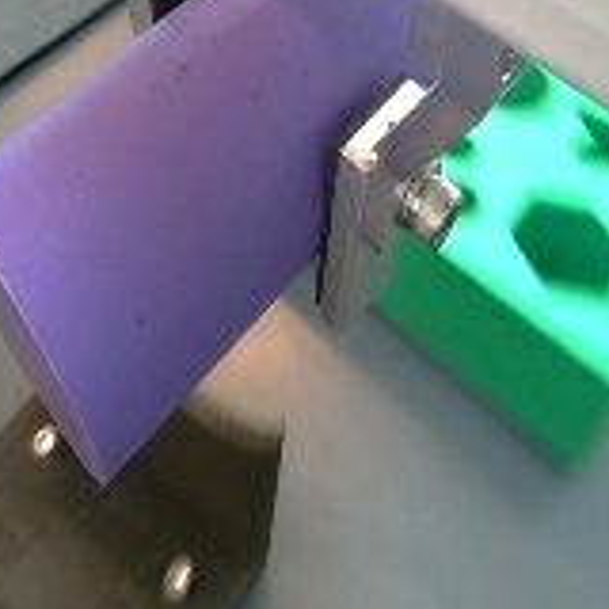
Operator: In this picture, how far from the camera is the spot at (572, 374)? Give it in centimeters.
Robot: ~26.2 cm
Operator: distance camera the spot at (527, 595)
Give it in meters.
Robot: ~0.253 m
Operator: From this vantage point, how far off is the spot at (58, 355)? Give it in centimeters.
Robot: ~10.0 cm
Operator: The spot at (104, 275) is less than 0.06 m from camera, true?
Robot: No
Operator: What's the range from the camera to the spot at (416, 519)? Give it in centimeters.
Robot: ~26.3 cm
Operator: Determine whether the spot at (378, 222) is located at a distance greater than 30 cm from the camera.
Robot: No
